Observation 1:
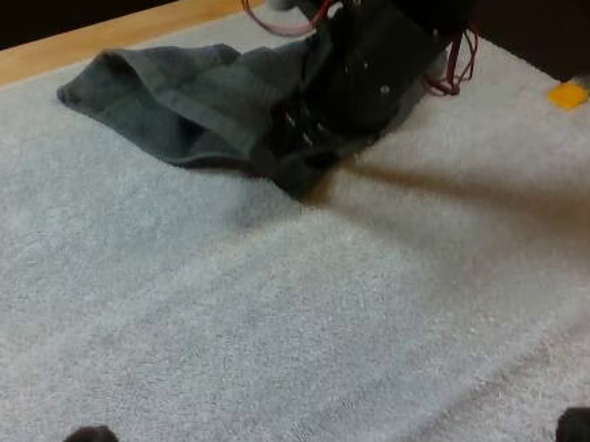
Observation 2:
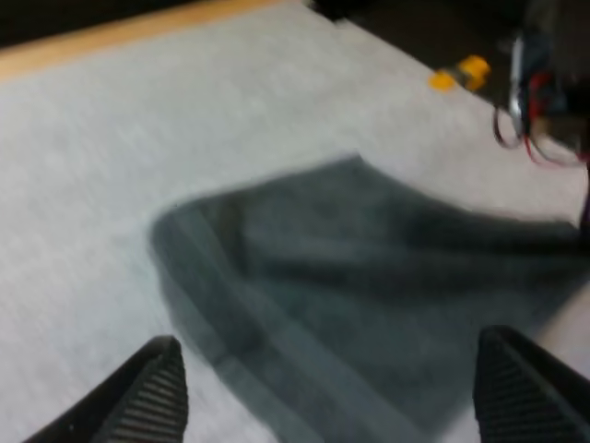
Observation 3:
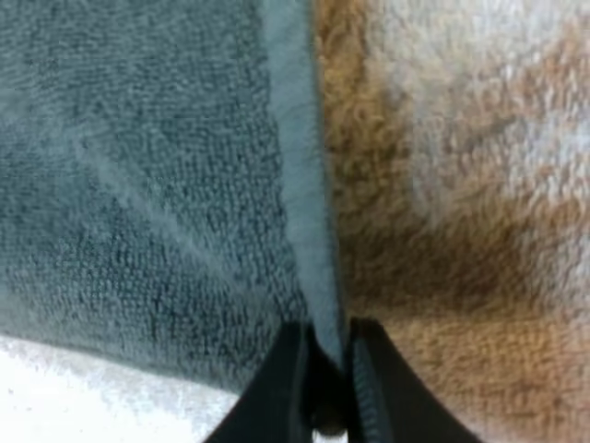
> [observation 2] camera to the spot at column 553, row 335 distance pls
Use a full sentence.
Seen from the camera, the spot at column 553, row 335 lies at a depth of 456 mm.
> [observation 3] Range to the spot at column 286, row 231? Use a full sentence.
The spot at column 286, row 231 is at a depth of 134 mm.
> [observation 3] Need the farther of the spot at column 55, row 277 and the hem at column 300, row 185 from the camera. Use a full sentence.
For the spot at column 55, row 277 versus the hem at column 300, row 185, the deeper object is the spot at column 55, row 277.
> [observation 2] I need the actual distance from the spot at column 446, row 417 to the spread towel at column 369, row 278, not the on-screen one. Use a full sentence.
The actual distance between the spot at column 446, row 417 and the spread towel at column 369, row 278 is close to 126 mm.
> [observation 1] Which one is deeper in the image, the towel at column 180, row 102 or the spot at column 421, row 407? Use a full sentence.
Of the spot at column 421, row 407 and the towel at column 180, row 102, the camera is farther from the towel at column 180, row 102.
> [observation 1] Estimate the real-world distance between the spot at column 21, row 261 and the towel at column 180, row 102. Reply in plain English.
Straight-line distance, the spot at column 21, row 261 to the towel at column 180, row 102: 175 mm.
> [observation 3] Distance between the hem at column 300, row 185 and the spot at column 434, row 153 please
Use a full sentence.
The real-world distance between the hem at column 300, row 185 and the spot at column 434, row 153 is approximately 34 mm.
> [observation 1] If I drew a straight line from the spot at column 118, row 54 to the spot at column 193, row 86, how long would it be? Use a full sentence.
The spot at column 193, row 86 lies at a distance from the spot at column 118, row 54 of about 66 mm.
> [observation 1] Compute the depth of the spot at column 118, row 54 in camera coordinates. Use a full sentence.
The z-distance from the camera to the spot at column 118, row 54 is 653 mm.
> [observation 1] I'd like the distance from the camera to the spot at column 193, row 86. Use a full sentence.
Seen from the camera, the spot at column 193, row 86 lies at a depth of 640 mm.
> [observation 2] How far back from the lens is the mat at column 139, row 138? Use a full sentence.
From the lens, the mat at column 139, row 138 is about 556 mm away.
